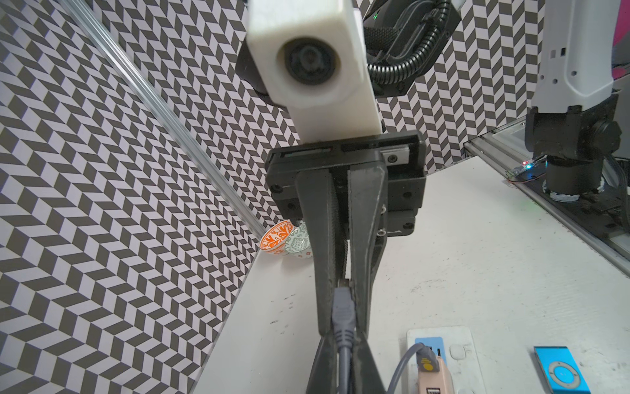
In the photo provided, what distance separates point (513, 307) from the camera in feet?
0.924

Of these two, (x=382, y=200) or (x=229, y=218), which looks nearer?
(x=382, y=200)

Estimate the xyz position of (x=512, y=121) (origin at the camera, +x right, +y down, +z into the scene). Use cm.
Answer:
(47.0, -22.8, 58.7)

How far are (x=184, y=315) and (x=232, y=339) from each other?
0.369ft

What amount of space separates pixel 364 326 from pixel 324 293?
21mm

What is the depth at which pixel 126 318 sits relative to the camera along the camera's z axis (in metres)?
0.390

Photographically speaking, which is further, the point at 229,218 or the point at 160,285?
the point at 229,218

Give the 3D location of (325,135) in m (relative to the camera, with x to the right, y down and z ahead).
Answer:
(-0.005, -0.043, 0.132)

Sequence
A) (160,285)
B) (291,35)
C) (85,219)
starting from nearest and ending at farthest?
(291,35) → (85,219) → (160,285)

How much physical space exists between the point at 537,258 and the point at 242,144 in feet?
2.351

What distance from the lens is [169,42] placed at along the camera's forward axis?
0.542m

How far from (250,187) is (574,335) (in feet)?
2.520

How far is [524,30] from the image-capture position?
0.488 m

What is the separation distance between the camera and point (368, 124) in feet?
0.411

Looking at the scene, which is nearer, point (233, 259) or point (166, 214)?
point (166, 214)

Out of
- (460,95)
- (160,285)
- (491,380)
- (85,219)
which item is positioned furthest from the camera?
(460,95)

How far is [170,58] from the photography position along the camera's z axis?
55.9cm

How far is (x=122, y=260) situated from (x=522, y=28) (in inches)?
36.96

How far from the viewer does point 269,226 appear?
0.817 meters

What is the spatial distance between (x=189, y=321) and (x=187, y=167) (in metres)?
0.376

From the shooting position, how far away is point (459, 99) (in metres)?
0.575

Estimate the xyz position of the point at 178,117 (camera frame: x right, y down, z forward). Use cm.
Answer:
(-44.5, -25.0, 62.6)

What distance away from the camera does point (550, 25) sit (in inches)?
10.39
